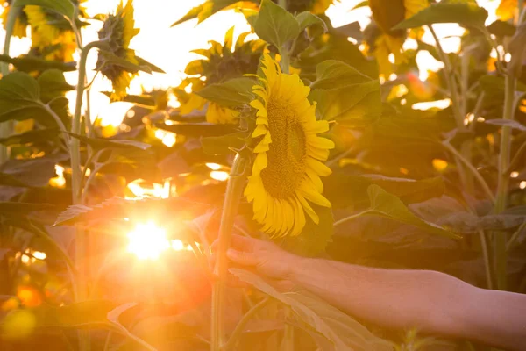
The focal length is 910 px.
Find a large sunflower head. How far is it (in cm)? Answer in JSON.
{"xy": [287, 154], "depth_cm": 116.6}
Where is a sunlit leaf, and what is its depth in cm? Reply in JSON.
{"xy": [129, 211], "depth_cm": 111.2}
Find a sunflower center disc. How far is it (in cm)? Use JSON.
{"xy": [284, 151], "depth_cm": 116.3}
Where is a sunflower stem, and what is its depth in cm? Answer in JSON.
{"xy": [504, 183], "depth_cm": 188.6}
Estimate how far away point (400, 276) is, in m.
1.290
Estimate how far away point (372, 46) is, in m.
2.184
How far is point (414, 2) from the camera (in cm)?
197.8
